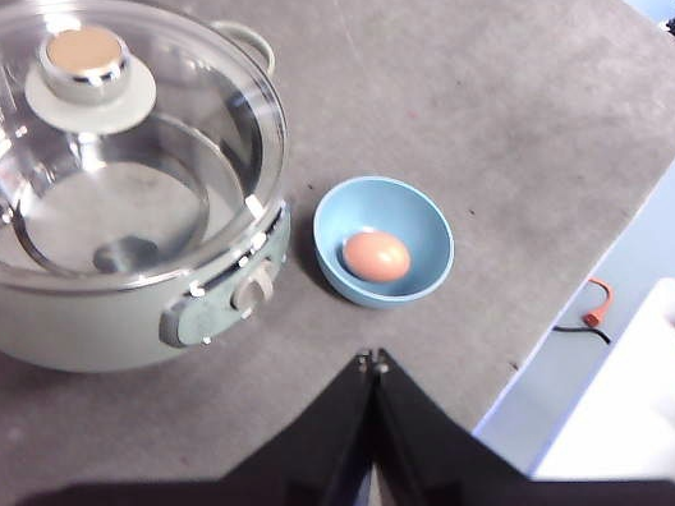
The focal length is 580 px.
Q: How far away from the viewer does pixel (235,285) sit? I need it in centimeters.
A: 37.8
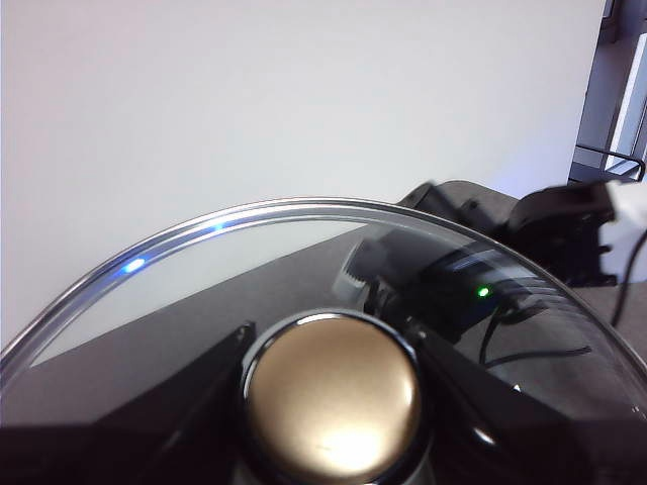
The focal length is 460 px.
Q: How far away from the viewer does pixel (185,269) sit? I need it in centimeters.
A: 67.0
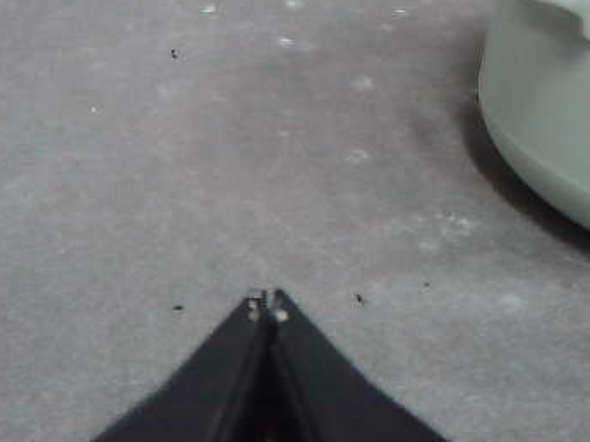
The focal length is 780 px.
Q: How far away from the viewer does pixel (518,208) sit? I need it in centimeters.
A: 37.1
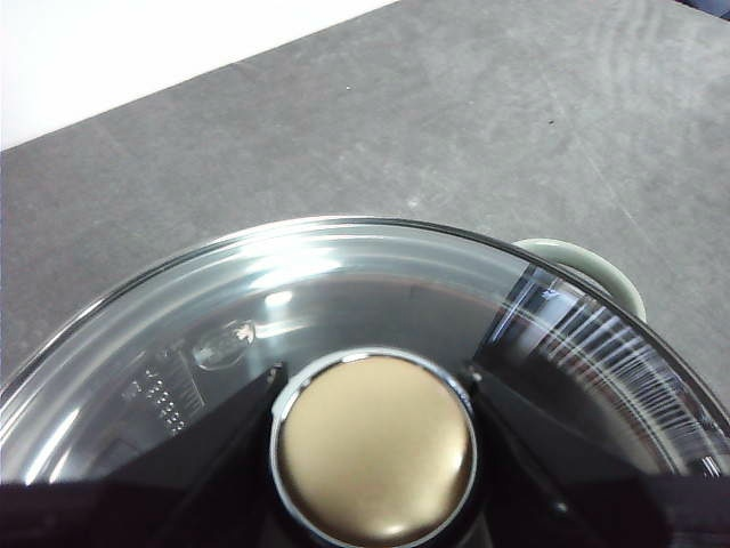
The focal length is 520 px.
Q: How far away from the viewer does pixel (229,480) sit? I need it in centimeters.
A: 9.8
